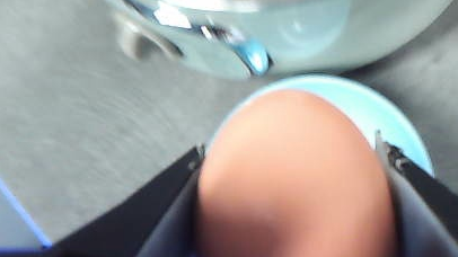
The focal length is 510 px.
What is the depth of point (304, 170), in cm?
10.1
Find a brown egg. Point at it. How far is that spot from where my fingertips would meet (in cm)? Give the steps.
Where the fingertips would meet: at (295, 157), depth ≈ 13.4 cm
Brown egg: at (294, 212), depth ≈ 9.6 cm
Forward = object depth − fingertip depth = 9.6 − 13.4 = -3.8 cm
Right of the fingertips ≈ 0.0 cm
Down from the fingertips ≈ 0.3 cm
Total distance = √(forward² + right² + down²) = √((-3.8)² + 0.0² + 0.3²) = 3.8 cm
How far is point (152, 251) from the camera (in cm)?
8.8
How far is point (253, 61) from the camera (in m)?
0.251
